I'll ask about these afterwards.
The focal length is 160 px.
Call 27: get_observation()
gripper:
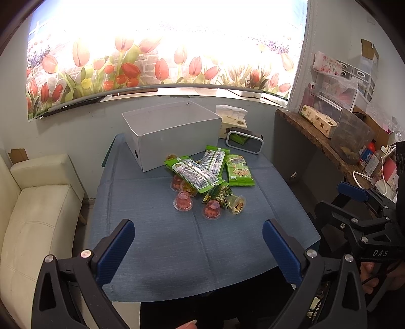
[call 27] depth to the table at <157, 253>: 0.27 metres
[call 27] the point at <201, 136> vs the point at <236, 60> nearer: The point at <201, 136>
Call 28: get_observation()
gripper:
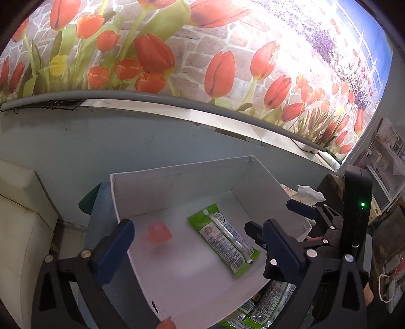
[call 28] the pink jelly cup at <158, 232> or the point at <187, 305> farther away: The pink jelly cup at <158, 232>
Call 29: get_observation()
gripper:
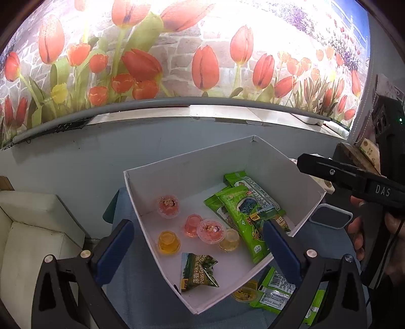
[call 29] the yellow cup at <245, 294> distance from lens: 0.18 metres
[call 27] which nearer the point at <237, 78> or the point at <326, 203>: The point at <326, 203>
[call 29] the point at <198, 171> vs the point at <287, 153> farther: The point at <287, 153>
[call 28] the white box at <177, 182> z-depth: 0.26 metres
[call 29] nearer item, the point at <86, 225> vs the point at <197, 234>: The point at <197, 234>
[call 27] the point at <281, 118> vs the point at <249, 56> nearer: The point at <249, 56>
